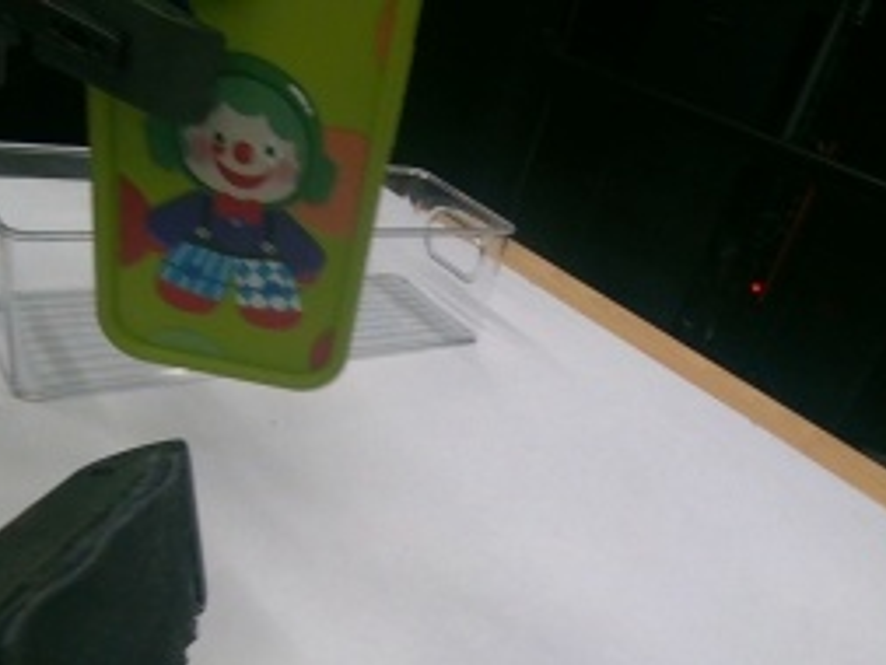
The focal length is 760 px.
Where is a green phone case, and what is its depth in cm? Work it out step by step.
Pixel: (239, 194)
Edge pixels: (94, 146), (376, 199)
Size in pixels = √((376 − 94)² + (199 − 146)²) = 287 px
Physical size ≈ 7.2 cm
Depth = focal length × physical size ÷ size in pixels = 760 × 7.2 ÷ 287 = 19.1 cm
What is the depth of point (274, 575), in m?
0.267
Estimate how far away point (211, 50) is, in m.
0.169
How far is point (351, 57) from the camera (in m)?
0.183
